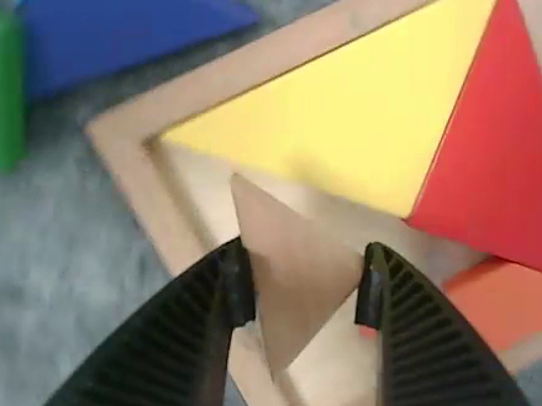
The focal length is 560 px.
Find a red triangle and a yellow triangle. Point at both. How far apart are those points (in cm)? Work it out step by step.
Red triangle: pixel (500, 191), depth ≈ 15.8 cm
Yellow triangle: pixel (350, 124), depth ≈ 14.7 cm
Offset in the image plane ≈ 4.7 cm
Depth offset = 15.8 - 14.7 = 1.1 cm
Straight-line distance = √(offset in the image plane² + depth offset²) = √(4.7² + 1.1²) = 4.8 cm
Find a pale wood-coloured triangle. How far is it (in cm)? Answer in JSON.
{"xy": [305, 270], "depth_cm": 12.2}
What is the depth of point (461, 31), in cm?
14.7
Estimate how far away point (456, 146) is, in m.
0.153
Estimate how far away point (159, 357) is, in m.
0.092
